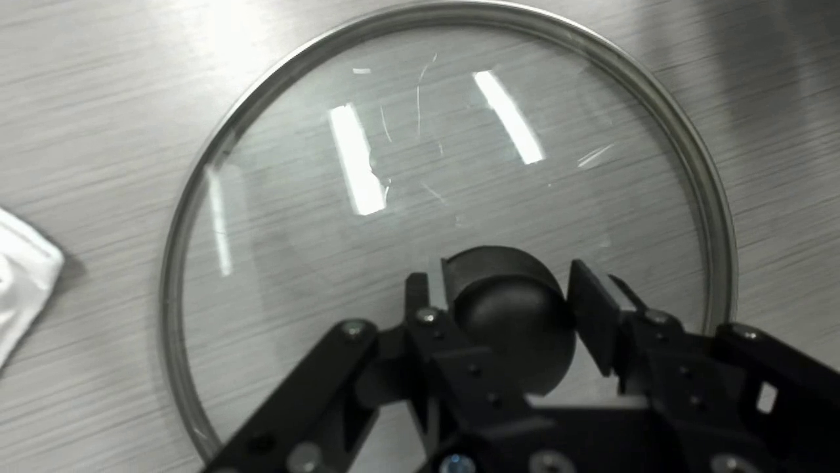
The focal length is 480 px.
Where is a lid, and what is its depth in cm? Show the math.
Position in the image: (459, 127)
Endpoints: (162, 268), (696, 130)
Apparent size = √((696 − 162)² + (268 − 130)²) = 552 px
Real size ≈ 23.0 cm
Distance from the camera = focal length × real size ÷ apparent size = 480 × 23.0 ÷ 552 = 20.0 cm
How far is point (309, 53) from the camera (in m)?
0.19
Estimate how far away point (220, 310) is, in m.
0.19
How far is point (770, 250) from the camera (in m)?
0.23
